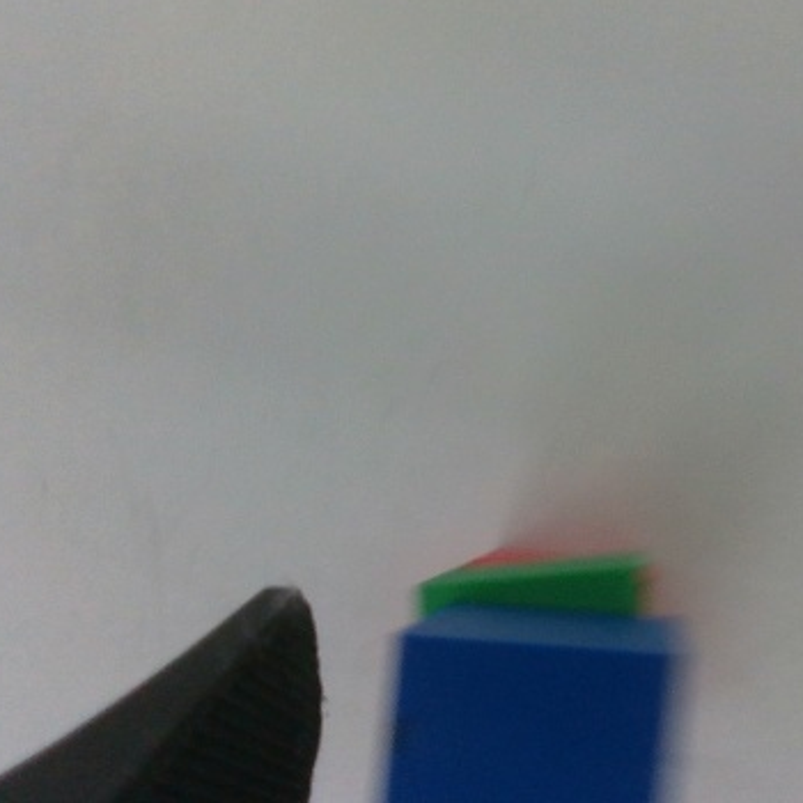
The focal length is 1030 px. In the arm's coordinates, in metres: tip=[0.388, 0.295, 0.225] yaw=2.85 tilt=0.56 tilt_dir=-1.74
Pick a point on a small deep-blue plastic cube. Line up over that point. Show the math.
Small deep-blue plastic cube: pixel (533, 689)
Going straight down, the gripper lands at: (624, 632)
Error right in the image ≈ -0.016 m
Error up in the image ≈ -0.008 m
Image right, in the arm's axes = (cos(yaw), sin(yaw)) = (cos(2.85), sin(2.85)) = (-0.958, 0.287)
Image up, in the arm's axes = (-sin(yaw), cos(yaw)) = (-0.287, -0.958)
Move = error right × image right + error up × image up = -0.016 × (-0.958, 0.287) + (-0.008) × (-0.287, -0.958) = (0.018, 0.003) m
Goal = tip + move = (0.388, 0.295) + (0.018, 0.003) = (0.406, 0.298) m
Length of the move = √(0.018² + 0.003²) = 0.018 m
Lined up to begin with (within 0.02 m)? 0.018 < 0.02, so yes
